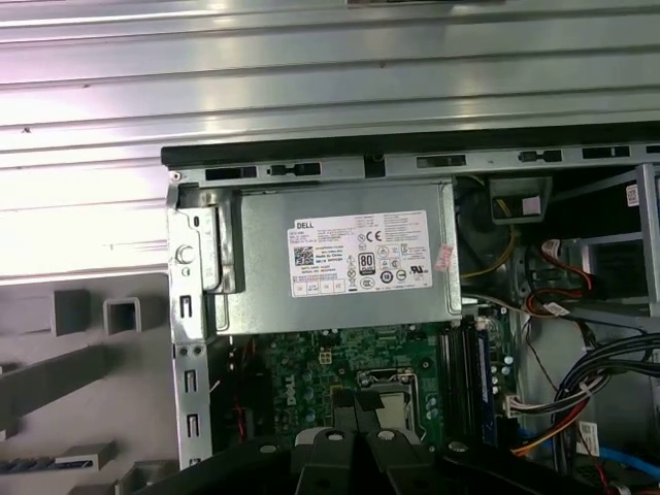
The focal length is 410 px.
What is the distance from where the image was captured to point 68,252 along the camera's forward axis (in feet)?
1.236

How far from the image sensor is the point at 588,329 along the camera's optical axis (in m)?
0.333

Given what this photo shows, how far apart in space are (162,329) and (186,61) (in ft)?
0.829

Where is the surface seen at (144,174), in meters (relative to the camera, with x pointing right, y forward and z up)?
(-0.172, 0.380, 0.074)

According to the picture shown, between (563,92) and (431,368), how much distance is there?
292 millimetres

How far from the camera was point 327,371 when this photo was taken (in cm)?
36.3

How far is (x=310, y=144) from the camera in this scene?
21.4 centimetres

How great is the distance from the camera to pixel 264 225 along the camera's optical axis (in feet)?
0.734

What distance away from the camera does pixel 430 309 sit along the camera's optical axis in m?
0.226

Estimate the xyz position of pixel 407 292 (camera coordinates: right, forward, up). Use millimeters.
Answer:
(44, 225, -21)

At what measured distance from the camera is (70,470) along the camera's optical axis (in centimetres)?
34.0

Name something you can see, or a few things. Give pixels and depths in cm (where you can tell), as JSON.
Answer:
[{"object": "ribbed metal bench", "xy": [308, 73], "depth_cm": 38.6}, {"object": "CPU socket", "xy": [376, 384]}]

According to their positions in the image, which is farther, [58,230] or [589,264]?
[58,230]

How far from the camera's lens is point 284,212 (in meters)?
0.224

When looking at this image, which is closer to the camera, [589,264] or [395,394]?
[589,264]

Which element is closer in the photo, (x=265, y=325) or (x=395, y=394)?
(x=265, y=325)

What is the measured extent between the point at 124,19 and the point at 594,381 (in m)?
0.521

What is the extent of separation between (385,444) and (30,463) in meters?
0.385
